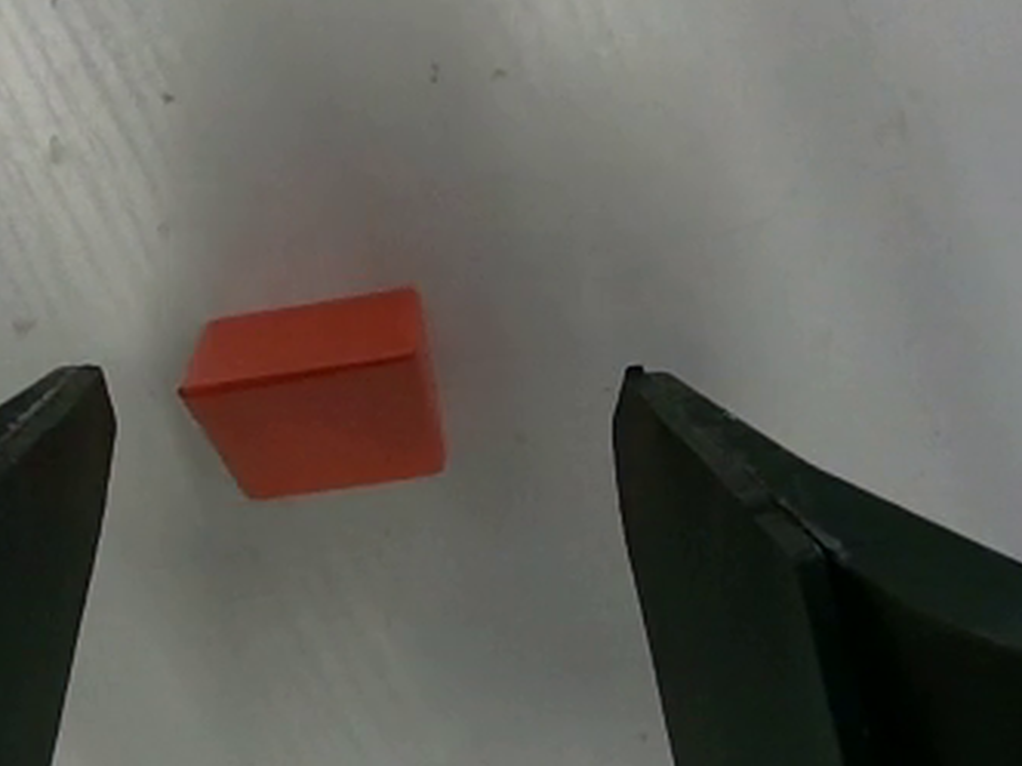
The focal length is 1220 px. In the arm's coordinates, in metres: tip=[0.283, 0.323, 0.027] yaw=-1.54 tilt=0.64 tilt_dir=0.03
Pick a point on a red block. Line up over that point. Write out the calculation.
Red block: at (315, 392)
Spot straight below the gripper: (356, 385)
Gap right in the picture ≈ -0.005 m
Gap up in the picture ≈ -0.001 m
Picture right, in the arm's axes = (cos(yaw), sin(yaw)) = (cos(-1.54), sin(-1.54)) = (0.031, -1.000)
Picture up, in the arm's axes = (-sin(yaw), cos(yaw)) = (1.000, 0.031)
Move = gap right × picture right + gap up × picture up = -0.005 × (0.031, -1.000) + (-0.001) × (1.000, 0.031) = (-0.001, 0.005) m
New position = tip + move = (0.283, 0.323) + (-0.001, 0.005) = (0.282, 0.328) m
Distance to move = √((-0.001)² + 0.005²) = 0.005 m
Lined up before moving (within 0.02 m)? 0.005 < 0.02, so yes
